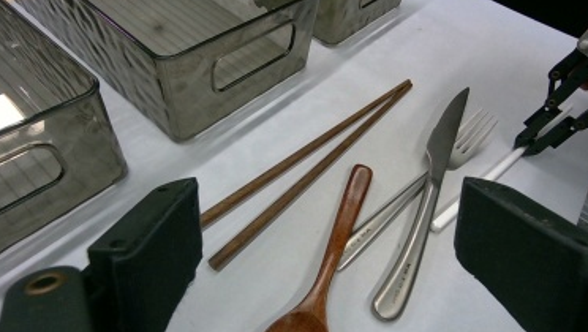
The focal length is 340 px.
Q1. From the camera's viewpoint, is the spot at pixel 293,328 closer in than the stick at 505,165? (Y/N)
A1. Y

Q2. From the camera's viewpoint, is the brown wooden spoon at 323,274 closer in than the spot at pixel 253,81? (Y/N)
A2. Y

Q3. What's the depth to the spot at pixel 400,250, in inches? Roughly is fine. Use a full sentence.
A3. From where the picture was taken, the spot at pixel 400,250 is about 9in away.

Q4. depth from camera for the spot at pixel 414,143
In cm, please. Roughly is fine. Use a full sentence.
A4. The camera sees the spot at pixel 414,143 at a depth of 29cm.

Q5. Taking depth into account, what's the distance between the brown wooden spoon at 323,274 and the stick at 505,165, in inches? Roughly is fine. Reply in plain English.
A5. Straight-line distance, the brown wooden spoon at 323,274 to the stick at 505,165: 8in.

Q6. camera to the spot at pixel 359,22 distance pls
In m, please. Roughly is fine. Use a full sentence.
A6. The spot at pixel 359,22 is at a depth of 0.37m.

